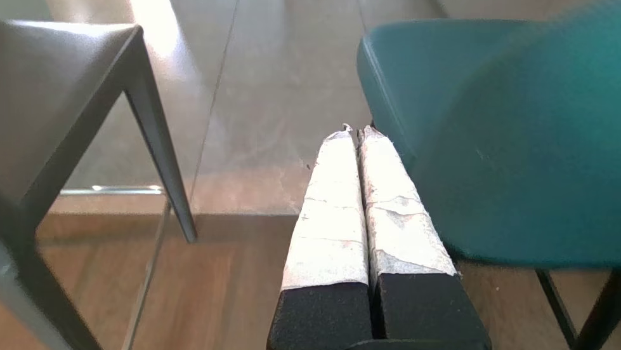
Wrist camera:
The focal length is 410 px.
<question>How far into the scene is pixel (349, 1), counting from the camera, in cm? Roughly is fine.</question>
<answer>195 centimeters.</answer>
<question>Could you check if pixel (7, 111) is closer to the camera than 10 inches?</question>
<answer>No.</answer>
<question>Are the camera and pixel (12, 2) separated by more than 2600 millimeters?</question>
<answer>No.</answer>
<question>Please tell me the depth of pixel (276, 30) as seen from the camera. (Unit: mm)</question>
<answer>1727 millimeters.</answer>
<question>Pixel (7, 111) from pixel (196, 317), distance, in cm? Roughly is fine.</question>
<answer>59 centimeters.</answer>
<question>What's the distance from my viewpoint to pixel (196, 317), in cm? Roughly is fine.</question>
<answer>88 centimeters.</answer>
